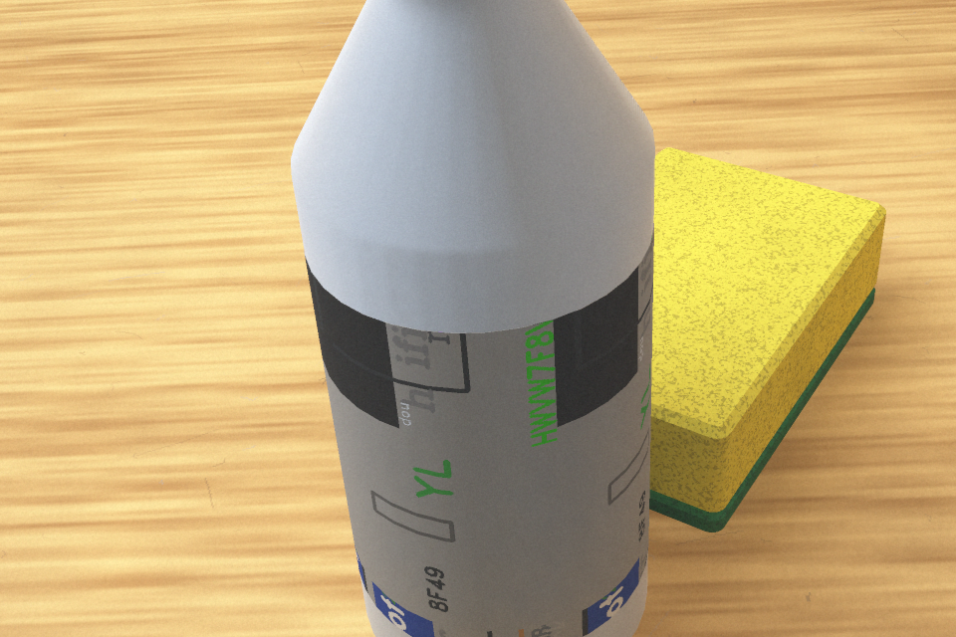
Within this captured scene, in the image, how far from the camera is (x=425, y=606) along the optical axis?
29.1 cm

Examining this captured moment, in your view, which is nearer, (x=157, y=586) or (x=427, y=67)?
(x=427, y=67)

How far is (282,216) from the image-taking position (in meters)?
0.458

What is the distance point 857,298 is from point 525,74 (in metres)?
0.186

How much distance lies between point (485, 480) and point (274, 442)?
0.406 feet

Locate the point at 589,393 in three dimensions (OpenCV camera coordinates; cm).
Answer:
(2.0, 1.4, 25.8)

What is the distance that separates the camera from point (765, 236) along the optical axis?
375 mm

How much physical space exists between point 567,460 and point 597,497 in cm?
1.6

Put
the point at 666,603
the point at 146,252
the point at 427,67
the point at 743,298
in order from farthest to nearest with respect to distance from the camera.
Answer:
the point at 146,252 > the point at 743,298 > the point at 666,603 > the point at 427,67

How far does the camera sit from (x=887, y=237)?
16.85 inches

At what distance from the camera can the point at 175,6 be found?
23.07 inches

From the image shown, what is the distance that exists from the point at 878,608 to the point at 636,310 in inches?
4.27

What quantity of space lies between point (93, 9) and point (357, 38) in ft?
1.269

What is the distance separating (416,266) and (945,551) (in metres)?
0.166

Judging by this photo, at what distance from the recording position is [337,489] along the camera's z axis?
359 millimetres

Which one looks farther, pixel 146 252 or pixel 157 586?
pixel 146 252

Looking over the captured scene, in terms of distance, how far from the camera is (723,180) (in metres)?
0.397

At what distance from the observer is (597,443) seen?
26.7 centimetres

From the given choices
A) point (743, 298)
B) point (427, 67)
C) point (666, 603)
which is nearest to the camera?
point (427, 67)

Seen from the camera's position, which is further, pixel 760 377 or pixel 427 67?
pixel 760 377

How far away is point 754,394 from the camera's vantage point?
0.328m

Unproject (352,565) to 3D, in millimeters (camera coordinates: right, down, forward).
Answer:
(-30, 59, 338)

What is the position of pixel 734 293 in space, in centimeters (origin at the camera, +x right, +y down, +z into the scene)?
(6.5, -0.6, 35.6)
